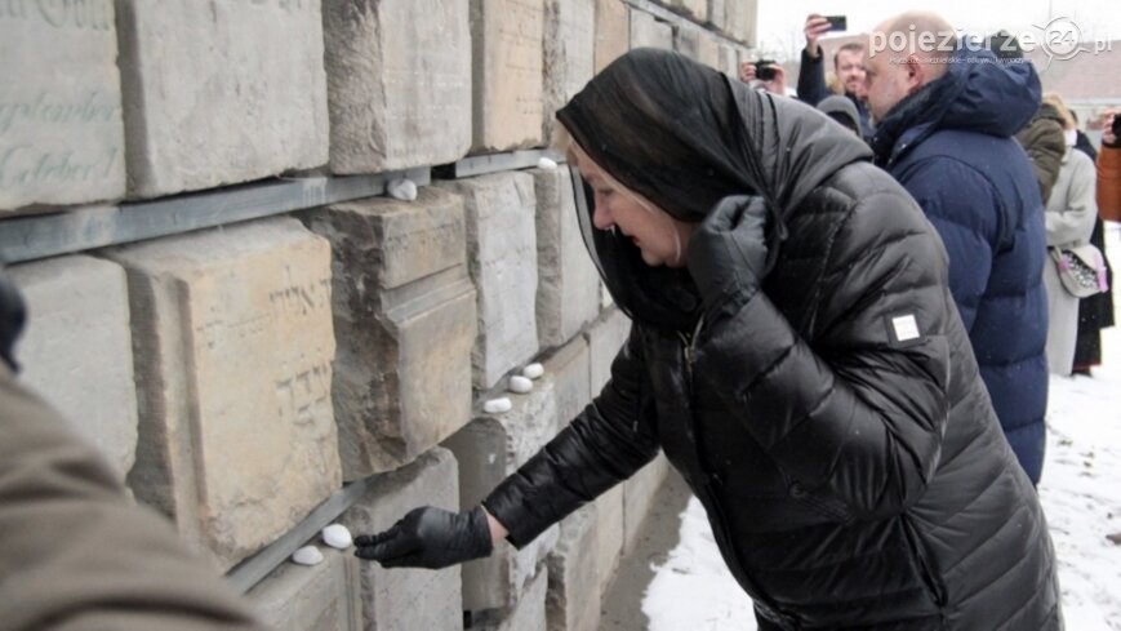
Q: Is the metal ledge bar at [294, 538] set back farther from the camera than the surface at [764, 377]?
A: Yes.
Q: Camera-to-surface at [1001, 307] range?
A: 3.44 m.
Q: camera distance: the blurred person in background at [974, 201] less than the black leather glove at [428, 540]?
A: No.
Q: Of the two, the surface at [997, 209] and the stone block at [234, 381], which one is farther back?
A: The surface at [997, 209].
